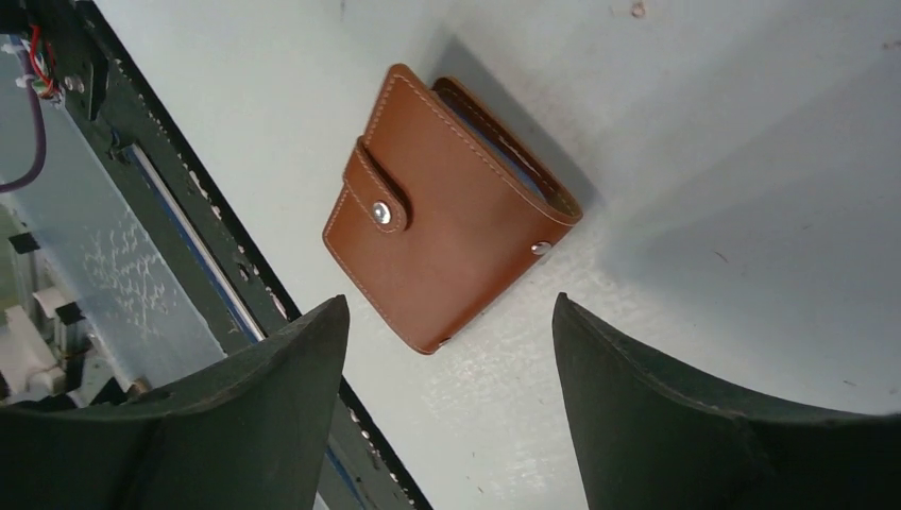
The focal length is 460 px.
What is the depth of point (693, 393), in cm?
7.6
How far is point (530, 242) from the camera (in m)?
0.154
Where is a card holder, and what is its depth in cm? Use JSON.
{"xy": [452, 213], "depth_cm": 16.6}
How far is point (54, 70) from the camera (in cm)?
35.5
